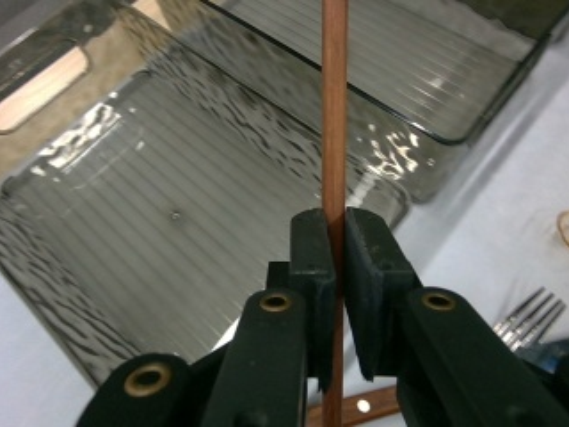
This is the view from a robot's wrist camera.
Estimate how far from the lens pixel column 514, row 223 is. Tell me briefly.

24.2 cm or so.

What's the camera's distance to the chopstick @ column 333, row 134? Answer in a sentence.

It's about 8.9 cm away.

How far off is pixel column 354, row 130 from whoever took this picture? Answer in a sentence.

The camera is 23.7 cm from pixel column 354, row 130.

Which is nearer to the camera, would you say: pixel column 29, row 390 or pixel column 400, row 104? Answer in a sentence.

Pixel column 29, row 390 sits closer.

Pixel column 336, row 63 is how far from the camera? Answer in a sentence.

I'd say 8.8 cm.

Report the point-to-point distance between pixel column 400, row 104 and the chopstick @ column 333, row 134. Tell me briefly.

Roughly 22.2 cm.

